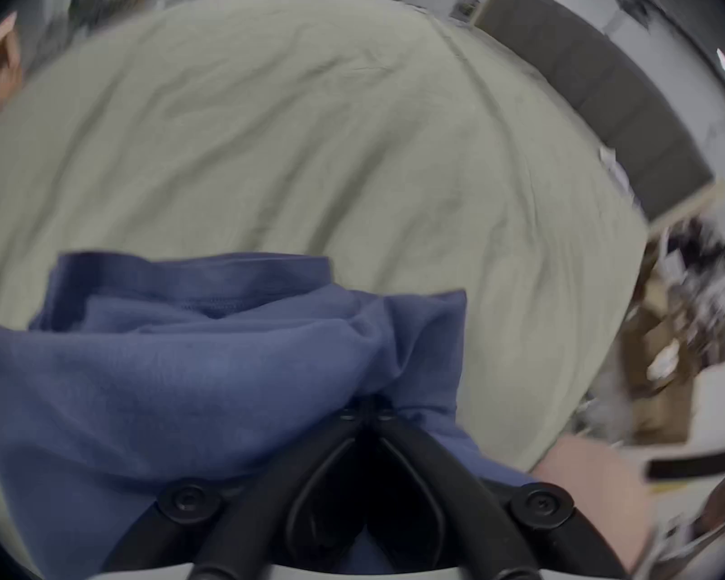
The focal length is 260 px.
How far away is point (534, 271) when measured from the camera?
15.9 centimetres

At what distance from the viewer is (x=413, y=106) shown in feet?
0.59

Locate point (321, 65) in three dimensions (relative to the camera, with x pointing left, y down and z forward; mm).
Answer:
(40, -206, 175)

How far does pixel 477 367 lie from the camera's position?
13.2 cm

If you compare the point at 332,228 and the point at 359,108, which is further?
the point at 359,108

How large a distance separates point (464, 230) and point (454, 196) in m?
0.03

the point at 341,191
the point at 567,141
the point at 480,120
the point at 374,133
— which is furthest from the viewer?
the point at 567,141

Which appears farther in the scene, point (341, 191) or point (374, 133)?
point (374, 133)

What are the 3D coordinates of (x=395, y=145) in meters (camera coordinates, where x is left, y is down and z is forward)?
(-0.021, -0.096, 0.152)

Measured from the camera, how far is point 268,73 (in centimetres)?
15.5

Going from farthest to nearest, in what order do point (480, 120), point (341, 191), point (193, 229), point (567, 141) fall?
point (567, 141)
point (480, 120)
point (341, 191)
point (193, 229)

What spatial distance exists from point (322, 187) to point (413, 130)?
9.7 cm

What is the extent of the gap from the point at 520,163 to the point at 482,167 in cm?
7.4

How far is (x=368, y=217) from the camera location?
4.97 inches

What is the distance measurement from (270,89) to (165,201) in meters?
0.12

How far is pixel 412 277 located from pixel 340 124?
11.2cm

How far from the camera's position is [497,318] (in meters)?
0.14

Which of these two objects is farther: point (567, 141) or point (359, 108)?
point (567, 141)

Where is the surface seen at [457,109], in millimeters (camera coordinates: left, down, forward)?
(-94, -181, 204)

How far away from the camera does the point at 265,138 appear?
0.418ft

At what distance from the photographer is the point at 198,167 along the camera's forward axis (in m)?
0.11

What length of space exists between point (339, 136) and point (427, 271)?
10.0cm

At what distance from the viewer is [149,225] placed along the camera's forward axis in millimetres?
93
